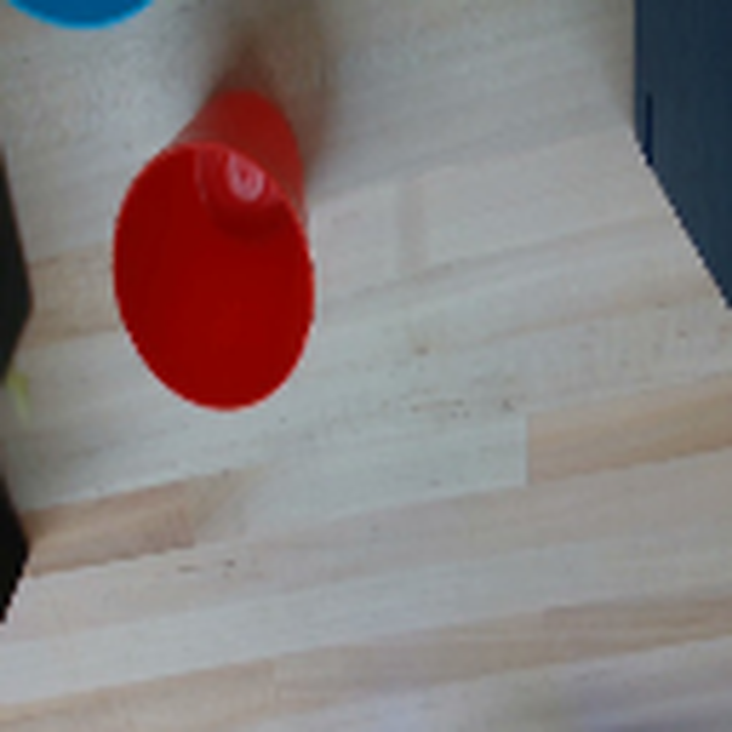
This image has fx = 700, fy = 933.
The direct distance between point (x=151, y=117) and the red cup at (x=214, y=265) works out to 0.058 metres.
The direct distance between point (x=414, y=288) and point (x=71, y=694) works out to 0.303 metres.
The direct distance between point (x=94, y=305) and point (x=323, y=111) works out to 0.138 metres.
The direct distance between point (x=54, y=300) and point (x=631, y=180) works out to 0.283 metres.
From the lens, the red cup at (x=214, y=265) is about 0.320 metres away.
Relative to the camera, point (x=94, y=305) sits at a depth of 0.356 metres.
The distance from the camera to point (x=151, y=117) is 0.322 metres.
The camera depth at point (x=54, y=300) is 0.355 metres.
